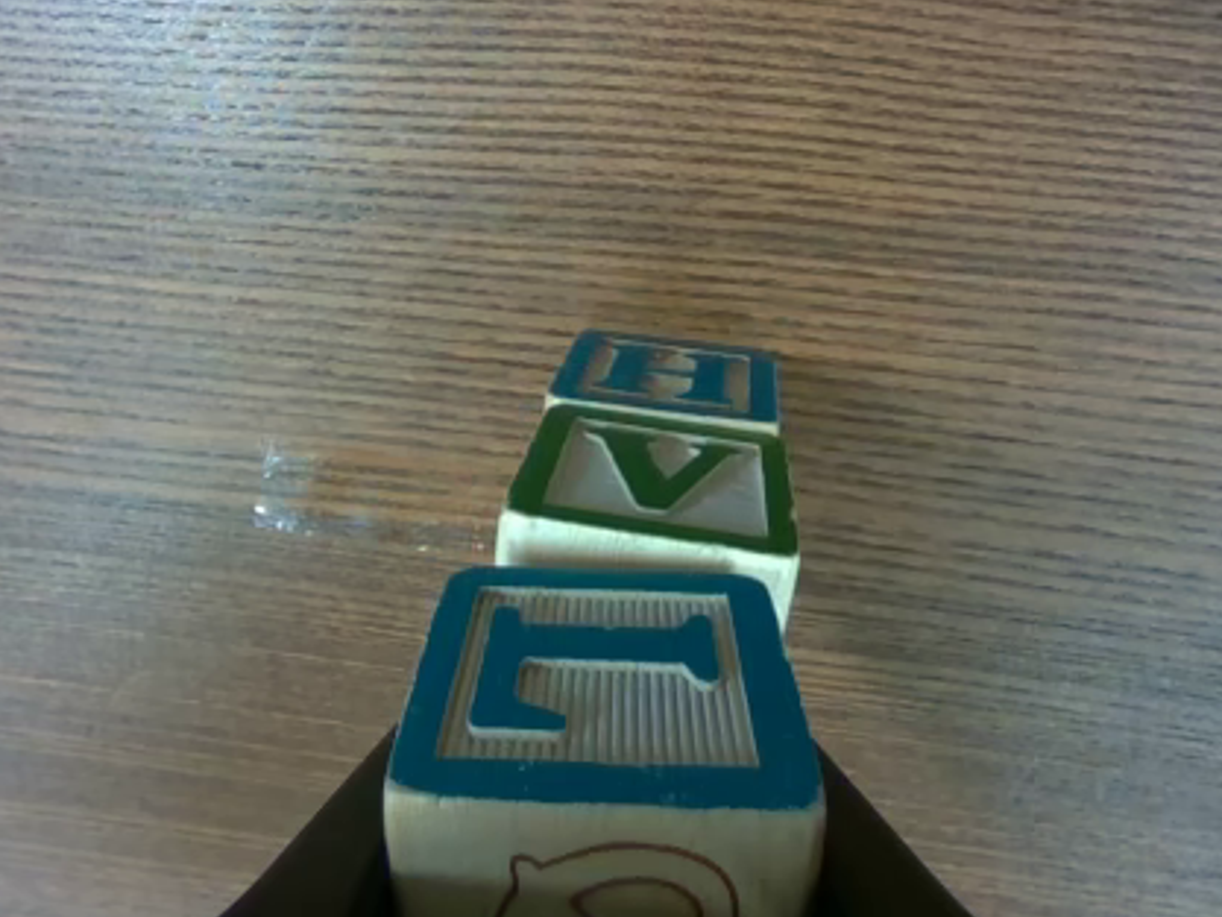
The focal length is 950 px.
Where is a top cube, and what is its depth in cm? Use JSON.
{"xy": [654, 376], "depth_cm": 12.6}
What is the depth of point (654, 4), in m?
0.129
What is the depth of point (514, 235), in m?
0.143
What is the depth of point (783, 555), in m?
0.091
